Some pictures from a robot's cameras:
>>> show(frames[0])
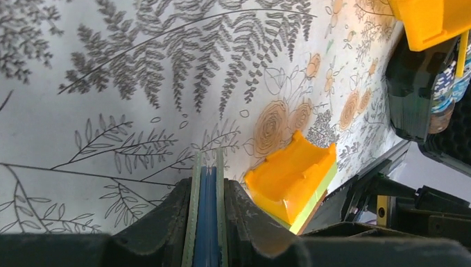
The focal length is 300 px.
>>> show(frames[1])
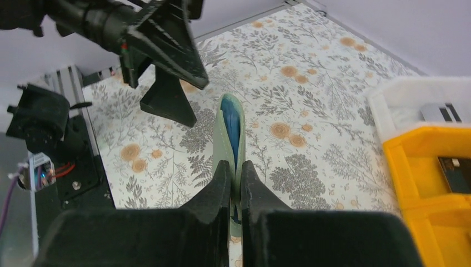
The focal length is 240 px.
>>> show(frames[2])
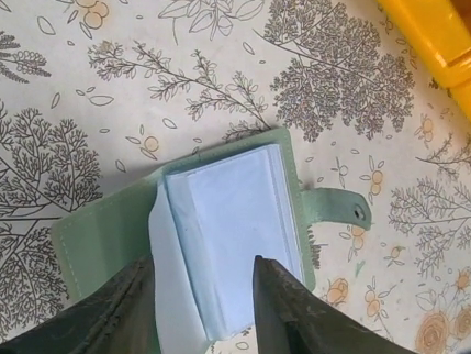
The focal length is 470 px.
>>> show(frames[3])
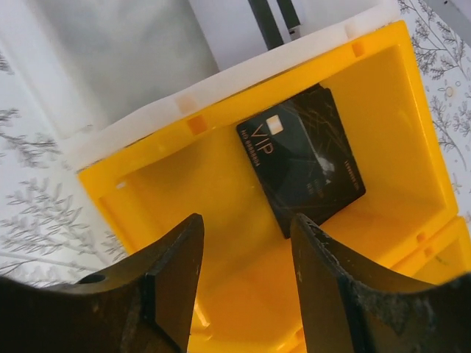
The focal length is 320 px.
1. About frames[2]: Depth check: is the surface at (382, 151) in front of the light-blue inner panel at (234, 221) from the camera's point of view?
no
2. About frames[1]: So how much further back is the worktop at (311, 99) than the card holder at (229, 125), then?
about 0.381 m
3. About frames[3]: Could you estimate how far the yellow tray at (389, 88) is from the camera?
about 0.178 m
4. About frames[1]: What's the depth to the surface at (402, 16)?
about 0.561 m
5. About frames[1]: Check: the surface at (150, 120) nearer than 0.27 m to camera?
no
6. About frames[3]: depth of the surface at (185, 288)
about 0.108 m
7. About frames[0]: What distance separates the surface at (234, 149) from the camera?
about 0.180 m
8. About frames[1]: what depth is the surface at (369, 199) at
about 0.394 m
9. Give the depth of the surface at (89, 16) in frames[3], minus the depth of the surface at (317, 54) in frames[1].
-0.432 m
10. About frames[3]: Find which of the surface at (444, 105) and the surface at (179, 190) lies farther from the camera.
the surface at (444, 105)
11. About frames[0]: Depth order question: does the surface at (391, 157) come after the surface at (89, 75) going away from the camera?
yes
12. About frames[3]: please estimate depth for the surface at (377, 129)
about 0.203 m
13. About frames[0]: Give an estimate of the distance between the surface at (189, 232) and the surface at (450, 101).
about 0.431 m
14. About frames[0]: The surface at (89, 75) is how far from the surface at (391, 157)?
about 0.639 m
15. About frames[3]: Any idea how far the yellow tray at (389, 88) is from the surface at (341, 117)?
about 0.055 m
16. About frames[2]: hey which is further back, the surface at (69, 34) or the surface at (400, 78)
the surface at (400, 78)
